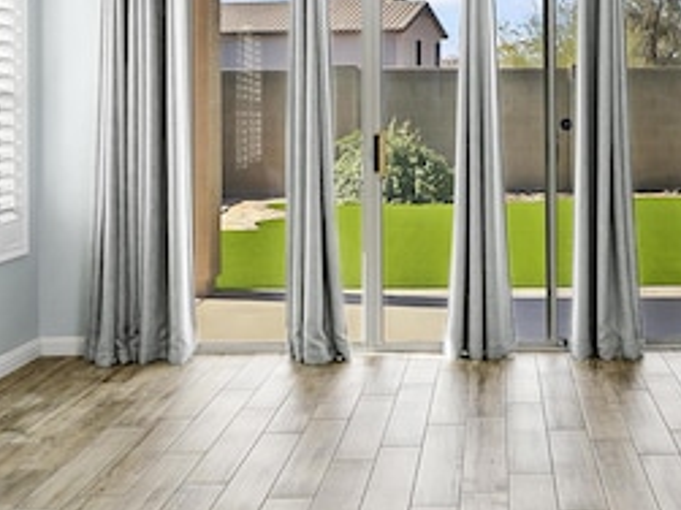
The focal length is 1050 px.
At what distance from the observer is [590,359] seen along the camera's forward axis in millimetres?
5190

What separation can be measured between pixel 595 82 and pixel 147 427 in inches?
103

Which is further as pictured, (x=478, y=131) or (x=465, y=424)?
(x=478, y=131)

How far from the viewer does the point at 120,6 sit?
206 inches

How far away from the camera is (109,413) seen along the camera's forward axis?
4.63 m

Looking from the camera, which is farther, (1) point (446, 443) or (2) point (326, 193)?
(2) point (326, 193)

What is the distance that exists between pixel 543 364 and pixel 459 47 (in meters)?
1.64

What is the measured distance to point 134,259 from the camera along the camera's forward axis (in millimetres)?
5410

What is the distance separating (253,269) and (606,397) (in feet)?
6.76

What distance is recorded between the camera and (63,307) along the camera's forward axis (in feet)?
18.5

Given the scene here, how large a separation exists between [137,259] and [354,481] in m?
2.14

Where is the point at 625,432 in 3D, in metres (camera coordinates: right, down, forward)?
(1.11, 0.69, 4.06)

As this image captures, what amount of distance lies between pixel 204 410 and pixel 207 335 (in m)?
1.15

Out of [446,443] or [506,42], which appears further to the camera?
[506,42]

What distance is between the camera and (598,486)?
3.52 metres

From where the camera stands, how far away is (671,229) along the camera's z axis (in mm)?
5348

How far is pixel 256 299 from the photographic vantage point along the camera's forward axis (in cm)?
574

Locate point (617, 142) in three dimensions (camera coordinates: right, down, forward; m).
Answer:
(1.37, -0.55, 5.05)

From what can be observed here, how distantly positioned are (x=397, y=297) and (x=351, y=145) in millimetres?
834

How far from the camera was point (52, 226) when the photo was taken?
5585 millimetres

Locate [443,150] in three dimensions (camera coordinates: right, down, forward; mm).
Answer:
(543, -547, 5455)
